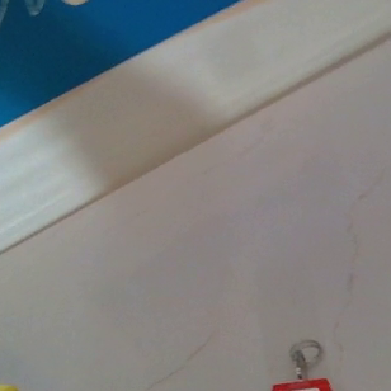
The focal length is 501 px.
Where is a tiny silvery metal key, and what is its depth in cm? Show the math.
Position in the image: (304, 357)
Edge pixels: (291, 362), (321, 354)
Size in the image = sqrt((321 - 291)^2 + (362 - 354)^2) = 31 px
True size: about 2.3 cm
Depth = focal length * true size / size in the image = 501 * 2.3 / 31 = 37.2 cm
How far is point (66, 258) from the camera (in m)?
0.541
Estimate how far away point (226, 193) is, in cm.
53.5
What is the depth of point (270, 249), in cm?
45.7
